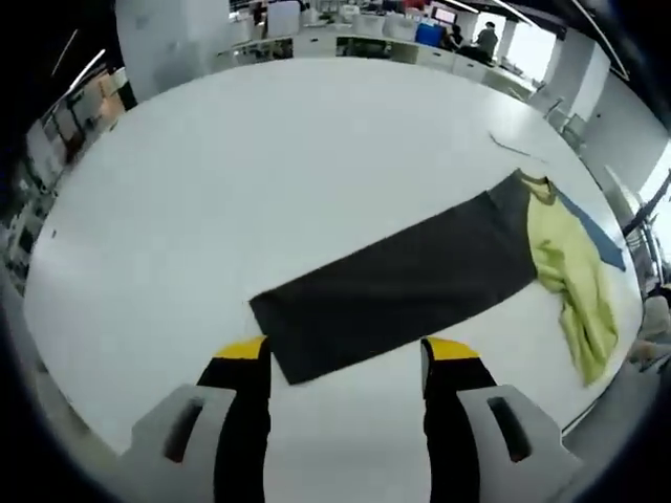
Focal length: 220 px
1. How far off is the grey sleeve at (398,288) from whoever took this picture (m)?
0.197 m
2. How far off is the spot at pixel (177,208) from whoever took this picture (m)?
0.237 m
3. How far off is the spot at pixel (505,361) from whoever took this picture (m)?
0.161 m
